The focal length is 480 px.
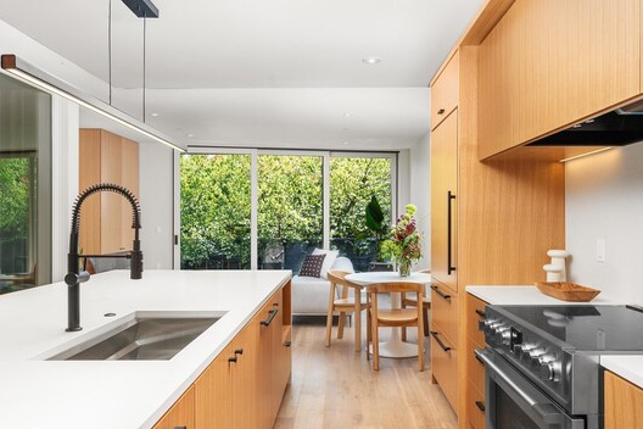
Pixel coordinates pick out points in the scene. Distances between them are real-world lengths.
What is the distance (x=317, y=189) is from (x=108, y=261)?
3.20 meters

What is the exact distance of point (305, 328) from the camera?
5.50 meters

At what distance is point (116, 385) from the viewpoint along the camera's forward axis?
1.01 metres

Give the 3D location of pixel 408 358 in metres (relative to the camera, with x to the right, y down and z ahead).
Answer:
(0.79, 1.31, 4.25)

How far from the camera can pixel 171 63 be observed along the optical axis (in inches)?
141

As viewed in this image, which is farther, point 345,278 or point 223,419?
point 345,278

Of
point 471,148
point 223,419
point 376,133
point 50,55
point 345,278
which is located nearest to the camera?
point 223,419

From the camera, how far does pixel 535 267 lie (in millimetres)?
2637

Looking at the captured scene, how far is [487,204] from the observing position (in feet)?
8.68

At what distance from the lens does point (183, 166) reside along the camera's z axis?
7546 millimetres

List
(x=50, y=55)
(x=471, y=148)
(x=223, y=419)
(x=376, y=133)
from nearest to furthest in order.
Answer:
(x=223, y=419), (x=471, y=148), (x=50, y=55), (x=376, y=133)

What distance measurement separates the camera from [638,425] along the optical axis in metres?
1.11

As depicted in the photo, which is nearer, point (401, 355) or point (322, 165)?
point (401, 355)

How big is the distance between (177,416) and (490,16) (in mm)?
2219

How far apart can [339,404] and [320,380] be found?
1.61 ft

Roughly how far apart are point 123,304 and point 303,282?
377cm

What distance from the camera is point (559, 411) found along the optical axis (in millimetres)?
1360

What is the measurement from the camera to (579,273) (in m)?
2.48

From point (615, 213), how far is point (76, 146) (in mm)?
4550

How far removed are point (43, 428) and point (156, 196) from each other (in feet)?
23.1

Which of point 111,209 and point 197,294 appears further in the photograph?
point 111,209

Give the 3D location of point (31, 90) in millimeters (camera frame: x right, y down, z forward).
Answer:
(-2502, -1063, 4250)

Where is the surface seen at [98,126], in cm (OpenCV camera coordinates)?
(-286, -113, 626)
